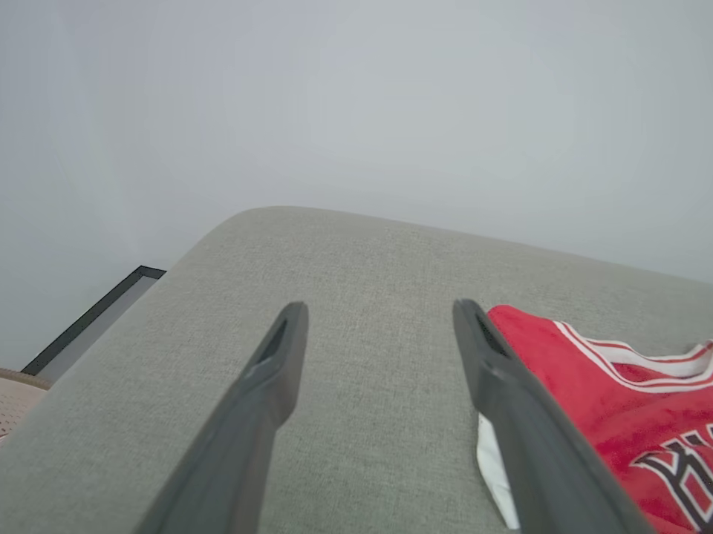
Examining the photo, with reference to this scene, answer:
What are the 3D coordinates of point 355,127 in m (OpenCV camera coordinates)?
(-0.001, -0.205, 0.528)

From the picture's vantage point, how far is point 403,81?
1.560ft

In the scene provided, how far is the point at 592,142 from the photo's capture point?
0.469 meters

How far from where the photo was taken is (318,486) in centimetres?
21.3

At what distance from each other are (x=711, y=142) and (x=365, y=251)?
495mm

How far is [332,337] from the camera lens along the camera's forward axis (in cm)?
29.5

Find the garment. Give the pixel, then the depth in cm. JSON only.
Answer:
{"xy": [689, 416], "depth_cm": 22.8}

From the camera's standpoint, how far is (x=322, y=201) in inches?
24.21

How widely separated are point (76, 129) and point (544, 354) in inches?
29.15

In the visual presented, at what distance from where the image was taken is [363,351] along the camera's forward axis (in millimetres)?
283

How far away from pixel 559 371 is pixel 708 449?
0.314ft

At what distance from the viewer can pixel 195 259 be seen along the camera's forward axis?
38.9 cm

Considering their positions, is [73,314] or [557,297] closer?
[557,297]

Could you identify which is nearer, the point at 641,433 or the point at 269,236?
the point at 641,433

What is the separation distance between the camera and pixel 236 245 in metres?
0.405

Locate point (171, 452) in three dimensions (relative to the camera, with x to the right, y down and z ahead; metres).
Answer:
(-0.112, 0.113, 0.231)

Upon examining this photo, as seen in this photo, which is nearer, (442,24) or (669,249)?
(442,24)

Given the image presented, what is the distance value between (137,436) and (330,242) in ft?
0.781
